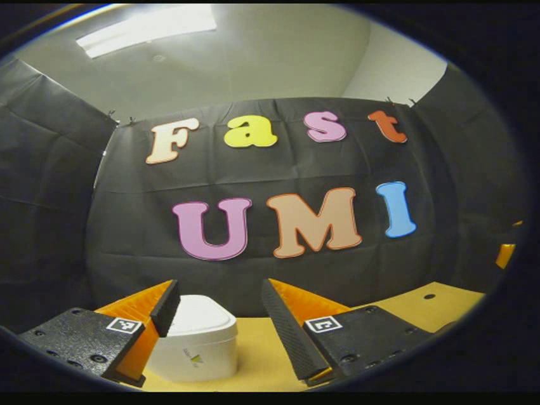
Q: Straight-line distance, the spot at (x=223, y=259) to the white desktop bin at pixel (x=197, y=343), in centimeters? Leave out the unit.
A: 47.3
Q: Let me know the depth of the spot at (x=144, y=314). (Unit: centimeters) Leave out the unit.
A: 7.5
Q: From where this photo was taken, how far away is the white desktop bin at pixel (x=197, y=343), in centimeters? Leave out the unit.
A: 22.3
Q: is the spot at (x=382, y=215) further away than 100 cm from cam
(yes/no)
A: No.
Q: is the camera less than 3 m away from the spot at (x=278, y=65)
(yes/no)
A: Yes.
